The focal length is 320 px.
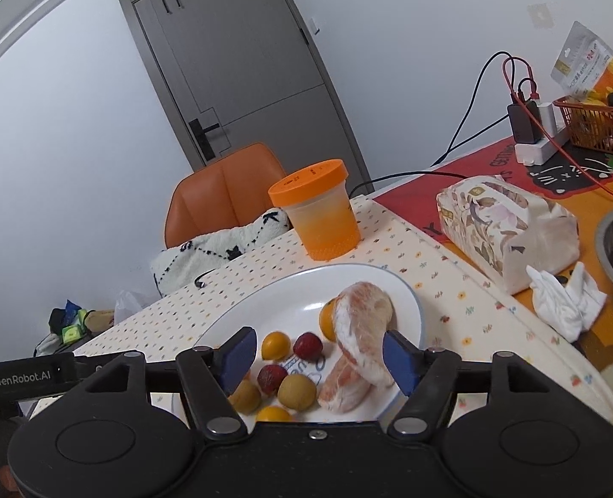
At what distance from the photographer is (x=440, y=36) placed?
0.715 metres

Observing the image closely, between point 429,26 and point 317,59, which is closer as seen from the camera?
point 429,26

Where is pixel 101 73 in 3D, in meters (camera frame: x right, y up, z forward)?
(-1.161, 0.992, 1.311)

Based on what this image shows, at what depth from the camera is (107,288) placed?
5.537 feet

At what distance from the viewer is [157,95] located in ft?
4.761

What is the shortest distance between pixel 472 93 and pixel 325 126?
1.075 metres

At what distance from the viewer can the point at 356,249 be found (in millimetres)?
408

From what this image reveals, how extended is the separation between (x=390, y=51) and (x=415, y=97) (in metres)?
0.203

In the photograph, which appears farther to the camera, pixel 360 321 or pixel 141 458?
pixel 360 321

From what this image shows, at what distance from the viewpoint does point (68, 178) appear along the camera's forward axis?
144.0cm

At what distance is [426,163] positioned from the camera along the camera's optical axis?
47.32 inches

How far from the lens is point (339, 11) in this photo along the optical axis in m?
1.109

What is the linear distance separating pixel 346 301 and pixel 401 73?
1.106 metres

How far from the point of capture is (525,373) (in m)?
0.068

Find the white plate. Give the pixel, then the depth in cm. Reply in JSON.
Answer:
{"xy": [411, 304], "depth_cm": 21.3}

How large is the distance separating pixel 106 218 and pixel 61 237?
357mm

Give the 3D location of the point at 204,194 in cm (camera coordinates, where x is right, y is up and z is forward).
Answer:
(-33.1, 17.7, 98.9)

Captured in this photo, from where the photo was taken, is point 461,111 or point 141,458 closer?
point 141,458
